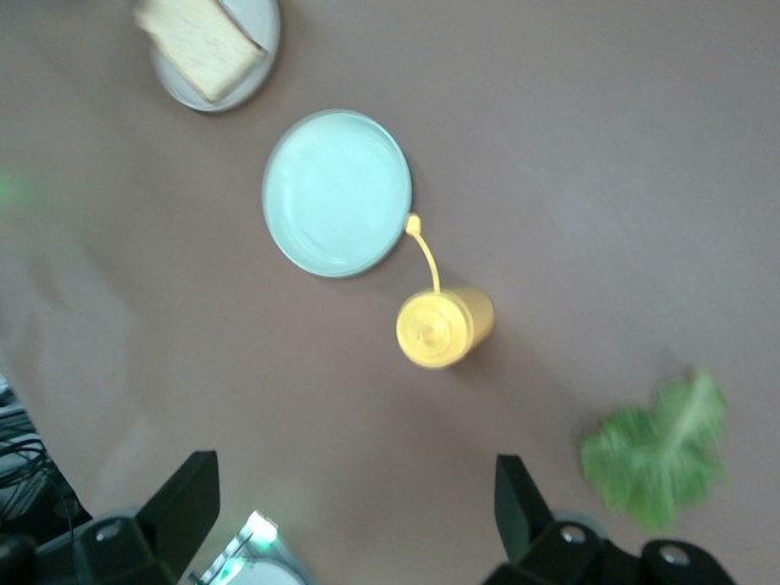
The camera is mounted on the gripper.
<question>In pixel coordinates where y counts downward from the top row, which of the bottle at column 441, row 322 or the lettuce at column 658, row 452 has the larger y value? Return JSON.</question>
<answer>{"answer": "the lettuce"}</answer>
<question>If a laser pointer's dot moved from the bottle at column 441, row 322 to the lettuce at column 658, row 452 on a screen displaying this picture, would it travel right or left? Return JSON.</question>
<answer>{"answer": "right"}</answer>
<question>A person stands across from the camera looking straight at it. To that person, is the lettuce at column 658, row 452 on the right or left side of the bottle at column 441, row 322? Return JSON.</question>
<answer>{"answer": "left"}</answer>
